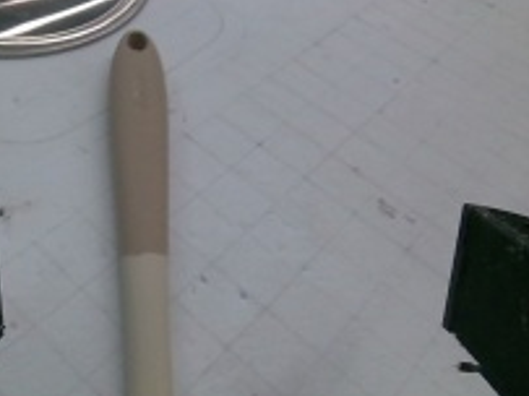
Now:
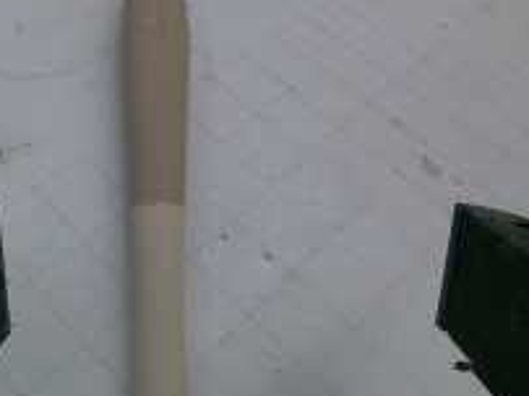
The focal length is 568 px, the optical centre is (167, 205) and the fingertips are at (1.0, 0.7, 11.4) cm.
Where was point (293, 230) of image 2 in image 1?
[264, 270]
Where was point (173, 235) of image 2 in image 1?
[159, 279]
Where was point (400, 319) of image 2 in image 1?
[361, 345]
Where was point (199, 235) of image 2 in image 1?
[181, 279]
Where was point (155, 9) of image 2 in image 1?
[136, 84]
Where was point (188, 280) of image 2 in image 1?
[173, 319]
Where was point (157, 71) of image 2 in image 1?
[140, 134]
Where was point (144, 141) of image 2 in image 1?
[131, 197]
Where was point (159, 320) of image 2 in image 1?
[148, 355]
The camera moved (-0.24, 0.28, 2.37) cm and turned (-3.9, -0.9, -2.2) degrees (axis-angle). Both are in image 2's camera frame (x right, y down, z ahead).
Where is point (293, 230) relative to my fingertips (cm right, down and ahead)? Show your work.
In image 1: (264, 270)
Lens distortion: small
With the camera's turn undone = (264, 270) rotated by (3.9, 0.9, 2.2) degrees = (271, 235)
Shift in x = 271 − 293 = -22 px
Pixels from centre = 271 − 167 = 104 px
Depth = (focal length × move right − pixels from centre × move ahead) / shift = (568 × (-0.24) − 104 × 2.37) / (-22) = (-136.32 − 246.48) / (-22) = -382.8 / (-22) = 17.4 cm
Right of the camera = (x − centre x) × depth / focal length = (293 − 167) × 17.4 / 568 = 3.9 cm
Down from the camera = (y − centre y) × depth / focal length = (230 − 205) × 17.4 / 568 = 0.8 cm
From the fingertips = (right, down, depth) − fingertips = (3.9, 0.8, 17.4) − (1.0, 0.7, 11.4) = (2.9, 0.1, 6.0) cm
Between the fingers? no
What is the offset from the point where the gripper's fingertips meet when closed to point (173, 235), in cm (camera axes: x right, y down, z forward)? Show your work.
In image 1: (159, 279)
Lens distortion: small
With the camera's turn undone = (159, 279) rotated by (3.9, 0.9, 2.2) degrees = (166, 240)
Shift in x = 166 − 173 = -7 px, too small to triangulate
Depth by eye ≈ 16.8 cm
Right of the camera = (x − centre x) × depth / focal length = (173 − 167) × 16.8 / 568 = 0.2 cm
Down from the camera = (y − centre y) × depth / focal length = (235 − 205) × 16.8 / 568 = 0.9 cm
From the fingertips = (right, down, depth) − fingertips = (0.2, 0.9, 16.8) − (1.0, 0.7, 11.4) = (-0.8, 0.2, 5.4) cm
Between the fingers? no
